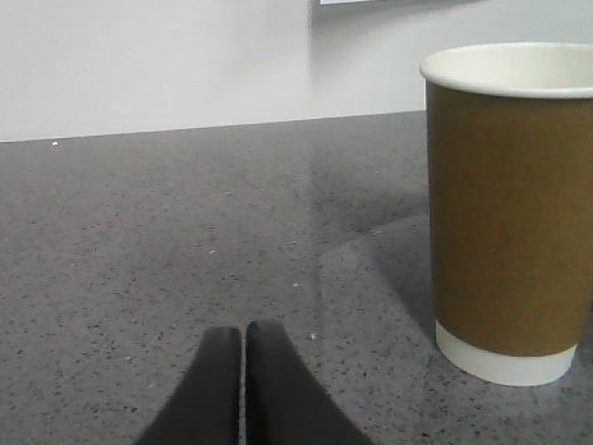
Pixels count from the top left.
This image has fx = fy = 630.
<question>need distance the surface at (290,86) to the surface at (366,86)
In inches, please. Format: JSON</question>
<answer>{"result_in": 3.2}</answer>
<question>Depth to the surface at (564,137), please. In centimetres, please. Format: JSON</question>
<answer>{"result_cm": 22.5}</answer>
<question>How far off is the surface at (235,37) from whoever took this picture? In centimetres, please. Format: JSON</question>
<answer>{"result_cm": 62.6}</answer>
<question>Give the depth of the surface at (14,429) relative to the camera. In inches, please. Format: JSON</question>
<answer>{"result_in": 9.7}</answer>
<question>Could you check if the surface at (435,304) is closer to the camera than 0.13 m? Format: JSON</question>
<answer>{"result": false}</answer>
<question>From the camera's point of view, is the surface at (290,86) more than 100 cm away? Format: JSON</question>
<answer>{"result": false}</answer>
